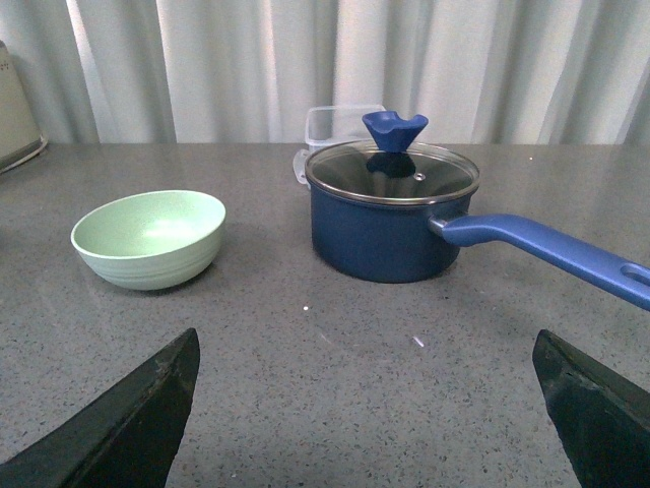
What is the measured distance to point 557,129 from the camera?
31.83 inches

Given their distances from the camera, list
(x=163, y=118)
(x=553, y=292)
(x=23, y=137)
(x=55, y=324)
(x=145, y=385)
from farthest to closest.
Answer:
(x=163, y=118) → (x=23, y=137) → (x=553, y=292) → (x=55, y=324) → (x=145, y=385)

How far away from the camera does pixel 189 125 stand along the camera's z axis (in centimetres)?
77.2

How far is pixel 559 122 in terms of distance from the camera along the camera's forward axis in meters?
0.800

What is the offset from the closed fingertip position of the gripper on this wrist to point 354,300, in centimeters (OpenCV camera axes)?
(1.9, 2.4, 26.6)

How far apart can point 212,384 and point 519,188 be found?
0.514m

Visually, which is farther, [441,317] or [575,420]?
[441,317]

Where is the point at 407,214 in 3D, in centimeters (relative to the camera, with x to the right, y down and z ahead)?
(6.9, -2.9, 34.1)

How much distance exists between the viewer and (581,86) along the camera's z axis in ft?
2.530

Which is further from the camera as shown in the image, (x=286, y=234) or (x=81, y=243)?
(x=286, y=234)

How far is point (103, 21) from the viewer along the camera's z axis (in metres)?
0.678

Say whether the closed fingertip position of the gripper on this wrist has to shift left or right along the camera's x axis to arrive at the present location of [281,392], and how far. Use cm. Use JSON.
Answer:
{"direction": "left", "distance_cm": 3.8}

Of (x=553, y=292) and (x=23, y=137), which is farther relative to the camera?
(x=23, y=137)

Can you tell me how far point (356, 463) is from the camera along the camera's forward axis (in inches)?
9.27

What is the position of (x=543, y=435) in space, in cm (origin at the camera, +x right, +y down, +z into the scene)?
(13.6, 11.7, 25.0)

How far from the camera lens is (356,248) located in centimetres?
37.3

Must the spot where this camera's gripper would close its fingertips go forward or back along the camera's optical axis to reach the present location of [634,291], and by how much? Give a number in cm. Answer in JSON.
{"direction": "forward", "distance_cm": 11.8}

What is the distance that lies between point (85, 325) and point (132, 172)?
1.258ft

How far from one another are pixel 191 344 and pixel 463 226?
0.869 ft

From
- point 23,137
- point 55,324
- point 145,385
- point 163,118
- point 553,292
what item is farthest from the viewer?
point 163,118

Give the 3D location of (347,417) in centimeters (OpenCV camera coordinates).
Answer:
(1.4, 10.9, 26.1)

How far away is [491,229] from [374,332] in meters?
0.121

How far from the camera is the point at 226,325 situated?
337 millimetres

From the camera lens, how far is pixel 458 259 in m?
0.423

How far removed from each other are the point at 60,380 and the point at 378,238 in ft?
0.880

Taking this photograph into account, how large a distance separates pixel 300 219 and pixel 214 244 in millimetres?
154

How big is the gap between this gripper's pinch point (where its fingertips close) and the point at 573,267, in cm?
20.4
